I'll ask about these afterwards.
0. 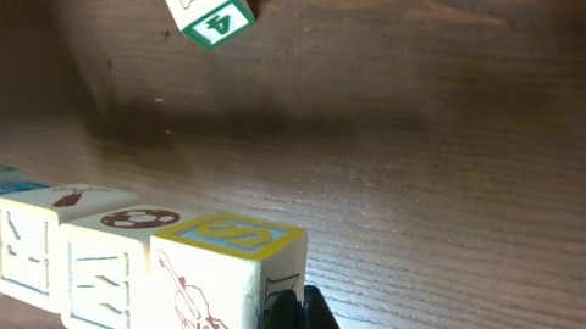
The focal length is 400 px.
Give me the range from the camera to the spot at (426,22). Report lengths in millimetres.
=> 179 millimetres
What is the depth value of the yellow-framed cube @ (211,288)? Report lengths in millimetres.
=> 82 millimetres
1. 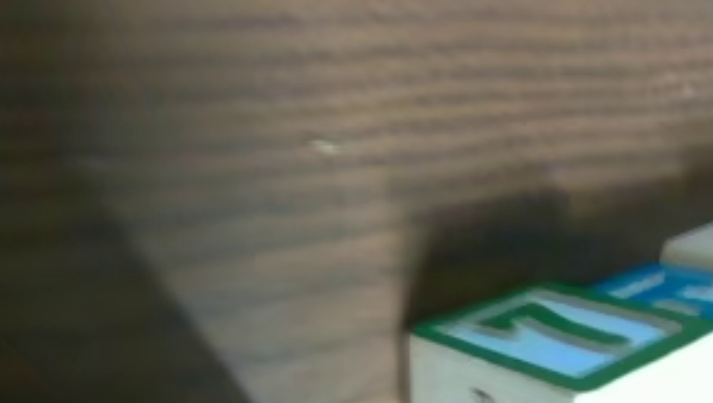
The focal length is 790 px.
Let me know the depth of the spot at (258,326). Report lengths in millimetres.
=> 95 millimetres
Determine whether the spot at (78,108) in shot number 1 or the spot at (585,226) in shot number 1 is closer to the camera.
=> the spot at (78,108) in shot number 1
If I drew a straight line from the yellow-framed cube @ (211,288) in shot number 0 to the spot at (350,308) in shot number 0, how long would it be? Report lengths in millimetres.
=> 118 millimetres
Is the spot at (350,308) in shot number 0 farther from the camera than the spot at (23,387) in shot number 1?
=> yep
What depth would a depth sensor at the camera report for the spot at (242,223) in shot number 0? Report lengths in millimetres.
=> 106 millimetres
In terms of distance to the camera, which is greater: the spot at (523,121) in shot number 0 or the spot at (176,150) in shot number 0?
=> the spot at (176,150) in shot number 0
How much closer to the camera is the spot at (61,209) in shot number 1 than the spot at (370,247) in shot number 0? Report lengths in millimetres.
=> 103 millimetres
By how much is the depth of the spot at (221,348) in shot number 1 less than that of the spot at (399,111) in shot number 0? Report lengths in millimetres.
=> 88 millimetres
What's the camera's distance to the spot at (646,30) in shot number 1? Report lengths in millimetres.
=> 138 millimetres
